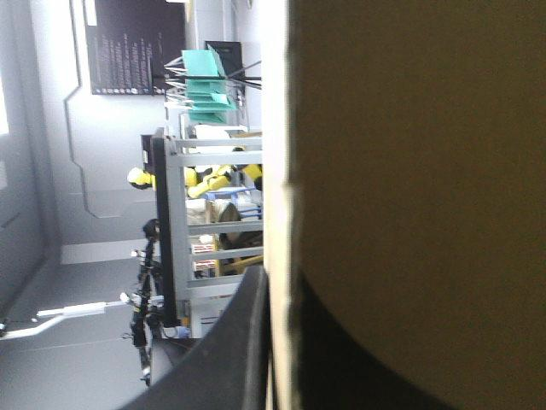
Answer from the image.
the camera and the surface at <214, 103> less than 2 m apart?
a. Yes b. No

b

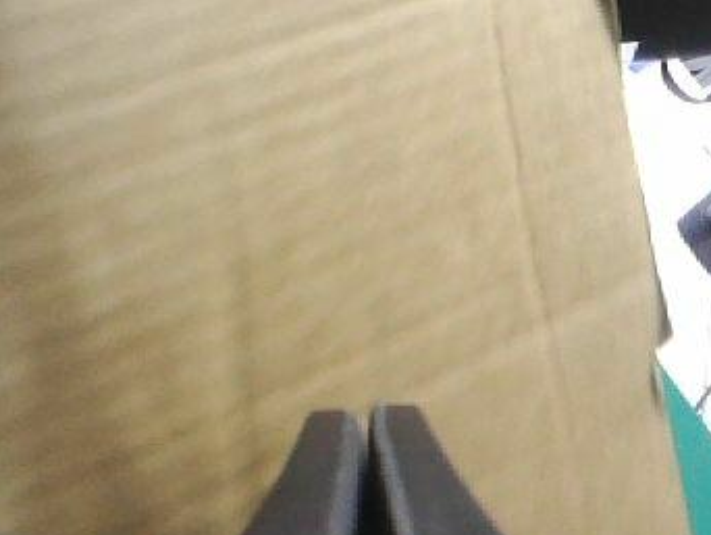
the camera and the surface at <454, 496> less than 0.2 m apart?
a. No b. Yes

b

